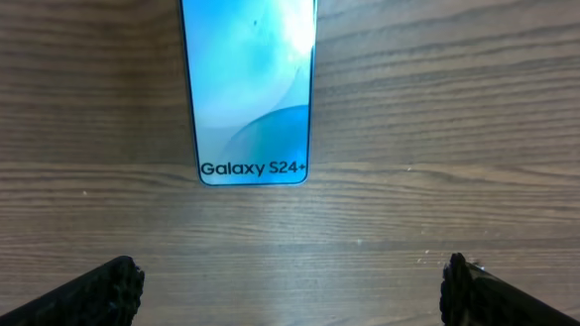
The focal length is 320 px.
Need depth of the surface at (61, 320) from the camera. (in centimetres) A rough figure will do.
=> Approximately 7 centimetres.
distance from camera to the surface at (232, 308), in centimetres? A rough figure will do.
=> Its depth is about 28 centimetres.
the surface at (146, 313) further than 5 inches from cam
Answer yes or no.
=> Yes.
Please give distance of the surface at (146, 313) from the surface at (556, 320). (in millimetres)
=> Around 294 millimetres.
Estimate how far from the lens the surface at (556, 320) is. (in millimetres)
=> Maybe 60 millimetres.
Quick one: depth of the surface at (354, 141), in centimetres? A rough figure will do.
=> Roughly 22 centimetres from the viewpoint.
